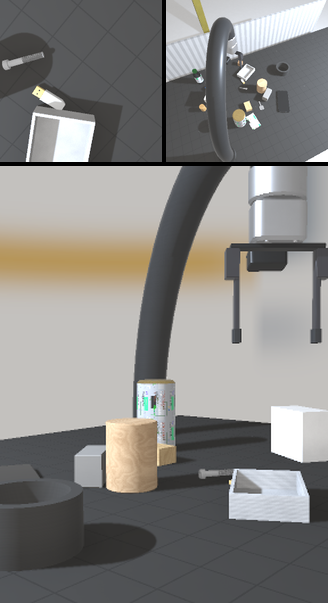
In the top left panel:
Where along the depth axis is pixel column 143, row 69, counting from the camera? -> Estimated at 28.4 centimetres.
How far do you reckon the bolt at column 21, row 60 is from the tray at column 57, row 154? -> Around 13.6 centimetres, point to point.
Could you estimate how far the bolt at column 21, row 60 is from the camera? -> It's about 26.9 centimetres away.
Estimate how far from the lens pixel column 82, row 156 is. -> Around 30.5 centimetres.
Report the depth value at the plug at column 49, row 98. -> It's roughly 28.2 centimetres from the lens.
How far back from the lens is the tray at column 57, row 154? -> The depth is 30.4 centimetres.
